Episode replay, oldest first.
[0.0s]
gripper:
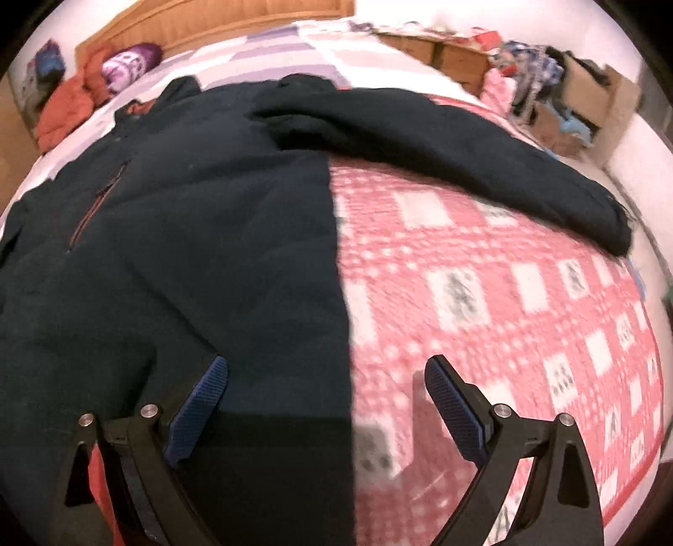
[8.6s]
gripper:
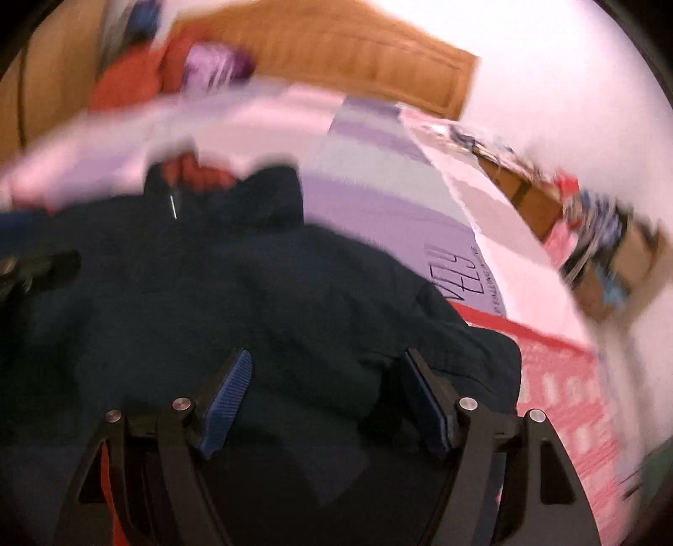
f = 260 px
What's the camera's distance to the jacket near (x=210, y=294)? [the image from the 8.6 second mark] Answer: Roughly 6.1in.
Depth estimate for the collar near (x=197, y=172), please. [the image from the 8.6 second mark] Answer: Roughly 10.9in.
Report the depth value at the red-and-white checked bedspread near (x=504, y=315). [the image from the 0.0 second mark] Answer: Roughly 5.6in.
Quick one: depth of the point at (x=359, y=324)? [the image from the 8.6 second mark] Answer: Roughly 5.9in.
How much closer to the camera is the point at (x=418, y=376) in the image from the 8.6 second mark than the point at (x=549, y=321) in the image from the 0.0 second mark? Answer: 1.9in.
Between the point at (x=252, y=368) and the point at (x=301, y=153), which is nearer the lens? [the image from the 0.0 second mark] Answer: The point at (x=252, y=368).
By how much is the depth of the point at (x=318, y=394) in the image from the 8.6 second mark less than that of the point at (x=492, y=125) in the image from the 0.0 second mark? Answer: 4.9in.
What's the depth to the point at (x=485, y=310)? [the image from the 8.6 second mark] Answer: Roughly 11.0in.
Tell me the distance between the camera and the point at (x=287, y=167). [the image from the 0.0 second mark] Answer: Roughly 7.4in.
